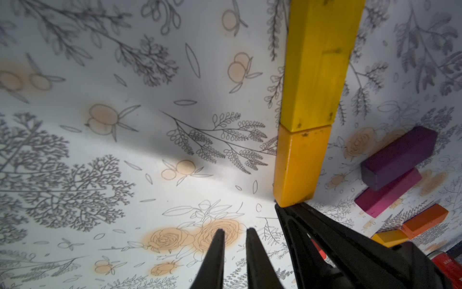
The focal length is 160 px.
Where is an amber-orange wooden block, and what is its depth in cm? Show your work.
Position in the image: (299, 165)
Edges: (275, 163), (321, 167)
Size in pixels = √((321 − 275)² + (167 − 163)²) = 46 px
True size ≈ 3.2 cm
Depth = focal length × true size / size in pixels = 160 × 3.2 / 46 = 11.1 cm
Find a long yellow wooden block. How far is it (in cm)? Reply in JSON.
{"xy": [317, 62], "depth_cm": 7.7}
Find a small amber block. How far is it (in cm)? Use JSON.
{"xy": [390, 238], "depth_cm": 24.4}
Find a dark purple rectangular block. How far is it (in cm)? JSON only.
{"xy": [400, 154], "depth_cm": 13.8}
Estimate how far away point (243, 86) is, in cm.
8.7
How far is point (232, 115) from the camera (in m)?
0.093
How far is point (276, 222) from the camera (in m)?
0.159
